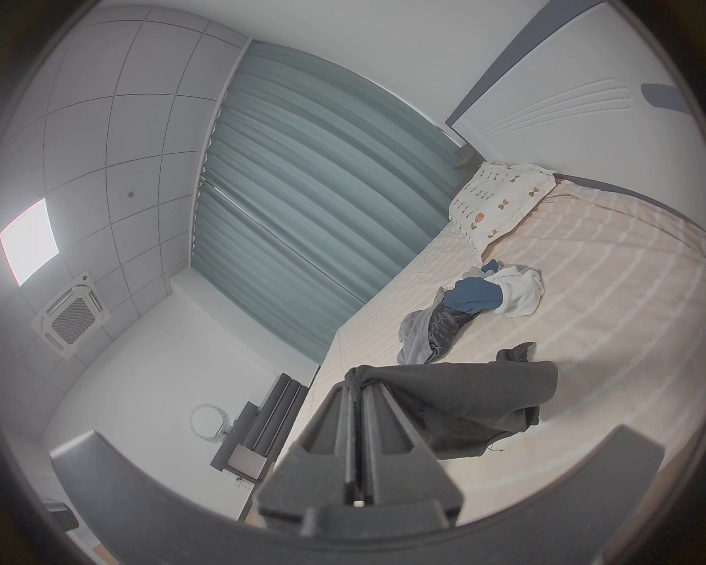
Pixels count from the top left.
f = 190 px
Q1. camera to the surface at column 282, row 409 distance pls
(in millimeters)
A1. ~2298 mm

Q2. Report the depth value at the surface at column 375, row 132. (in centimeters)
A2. ~125.0 cm

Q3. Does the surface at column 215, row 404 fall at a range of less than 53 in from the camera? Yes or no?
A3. no

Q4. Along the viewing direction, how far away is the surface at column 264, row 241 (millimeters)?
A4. ~2034 mm

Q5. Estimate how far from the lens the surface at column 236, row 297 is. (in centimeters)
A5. ~274.3 cm

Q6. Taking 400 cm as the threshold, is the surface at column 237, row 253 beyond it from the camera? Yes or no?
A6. no

